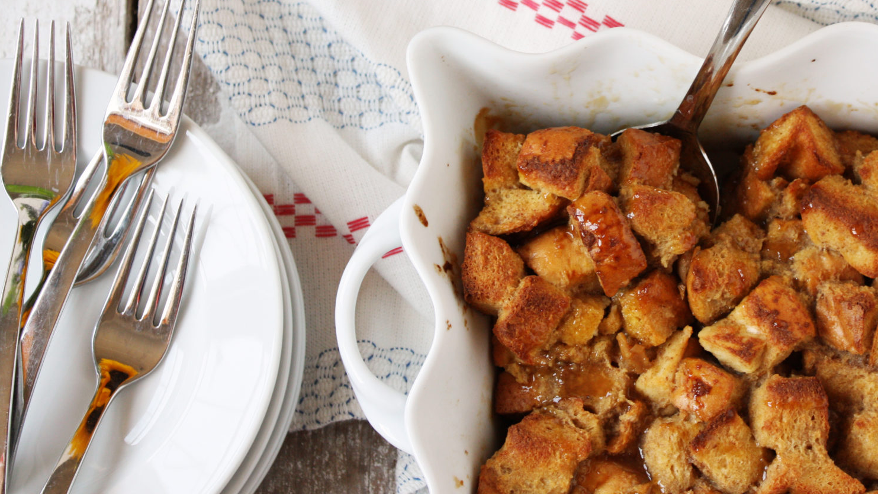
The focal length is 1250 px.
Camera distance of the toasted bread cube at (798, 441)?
18.6 inches.

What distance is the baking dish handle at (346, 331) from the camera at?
18.8 inches or so.

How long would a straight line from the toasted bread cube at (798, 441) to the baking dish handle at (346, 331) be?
About 6.9 inches.

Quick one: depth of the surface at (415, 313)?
The depth is 22.7 inches.

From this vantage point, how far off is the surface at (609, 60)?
19.8 inches, roughly.

